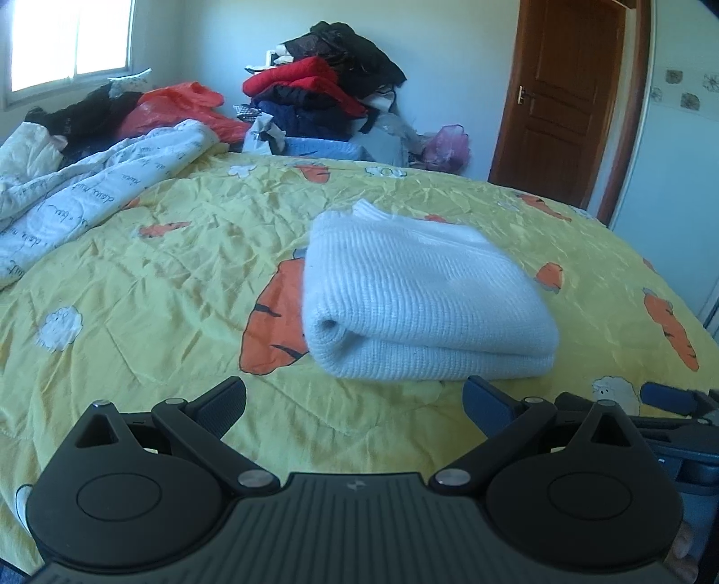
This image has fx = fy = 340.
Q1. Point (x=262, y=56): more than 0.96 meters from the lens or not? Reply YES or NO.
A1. YES

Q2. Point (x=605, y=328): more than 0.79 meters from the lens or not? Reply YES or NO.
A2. NO

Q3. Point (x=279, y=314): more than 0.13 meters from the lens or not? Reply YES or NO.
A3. YES

